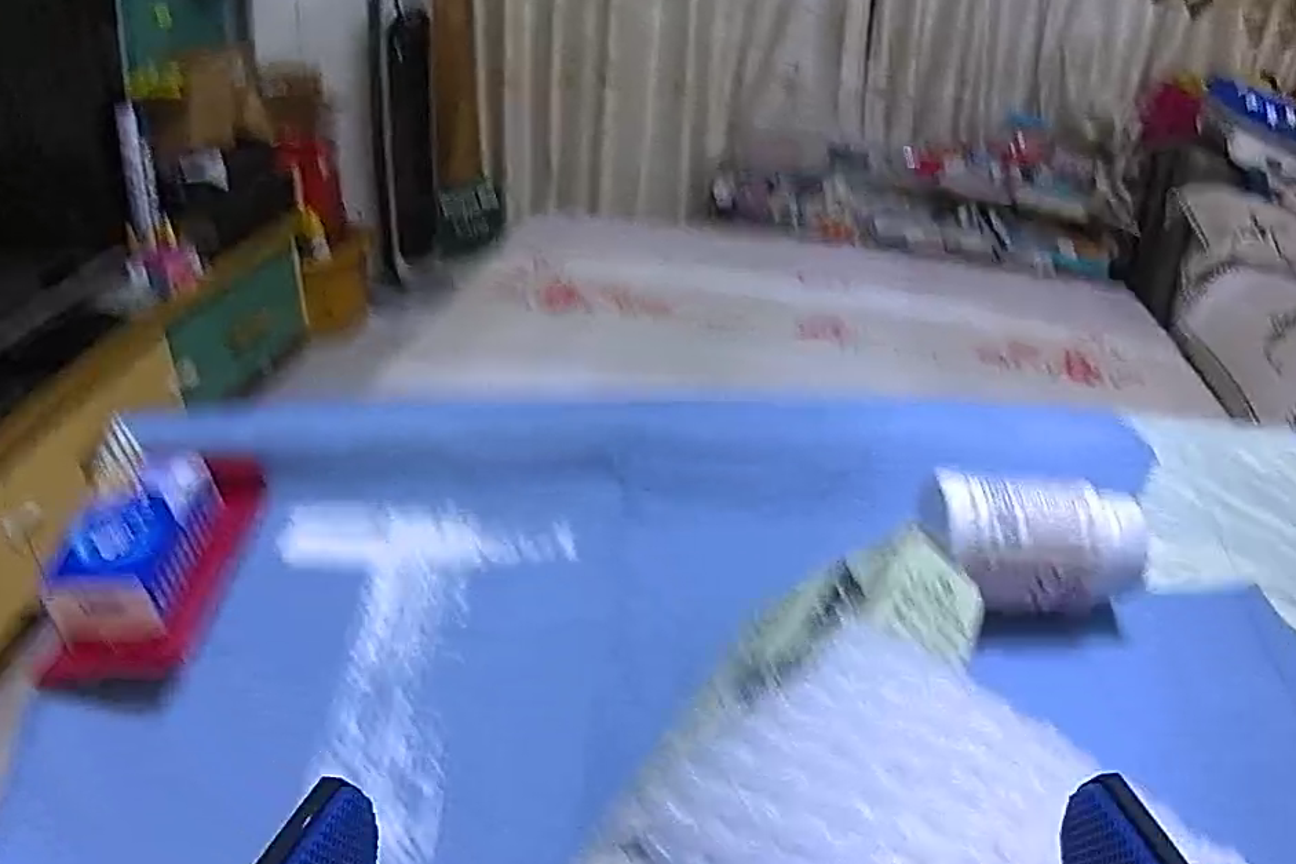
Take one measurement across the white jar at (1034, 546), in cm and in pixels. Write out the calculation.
True span ≈ 5.2 cm
Edges: (1029, 618), (1039, 478)
Span in pixels = sqrt((1039 - 1029)^2 + (618 - 478)^2) = 140 px
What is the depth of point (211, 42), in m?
1.763
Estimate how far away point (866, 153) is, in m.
2.424
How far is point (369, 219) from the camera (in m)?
2.154
